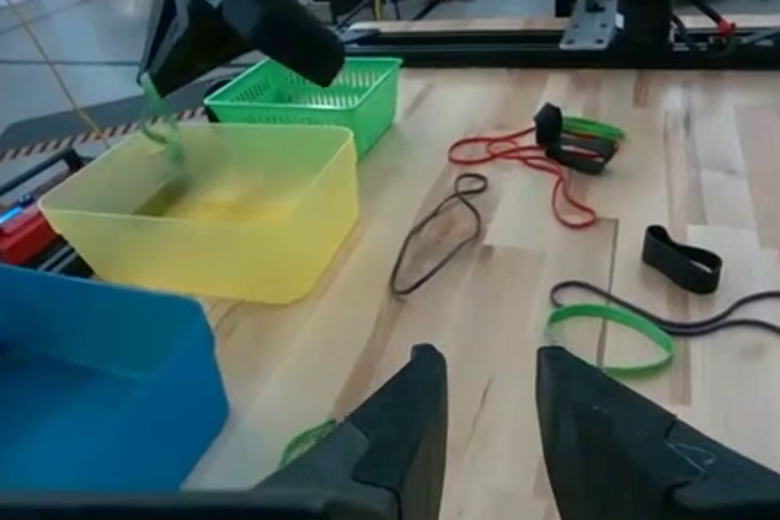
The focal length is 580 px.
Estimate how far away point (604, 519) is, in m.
0.073
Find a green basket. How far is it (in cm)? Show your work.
Position in the image: (354, 110)
Edge pixels: (210, 108), (395, 108)
Span in pixels = 395 − 210 = 185 px
Actual span ≈ 16.3 cm
Depth = focal length × actual span ÷ span in pixels = 580 × 16.3 ÷ 185 = 51.1 cm
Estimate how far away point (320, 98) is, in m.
0.581
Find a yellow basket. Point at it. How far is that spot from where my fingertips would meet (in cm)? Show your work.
Where the fingertips would meet: pixel (493, 370), depth ≈ 11.0 cm
Yellow basket: pixel (279, 192), depth ≈ 45.6 cm
Forward = object depth − fingertip depth = 45.6 − 11.0 = 34.6 cm
Right of the fingertips ≈ -13.7 cm
Down from the fingertips ≈ -8.0 cm
Distance = √(forward² + right² + down²) = √(34.6² + (-13.7)² + (-8.0)²) = 38.1 cm
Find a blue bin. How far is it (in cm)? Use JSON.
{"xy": [47, 380], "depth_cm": 33.1}
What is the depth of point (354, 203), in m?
0.416
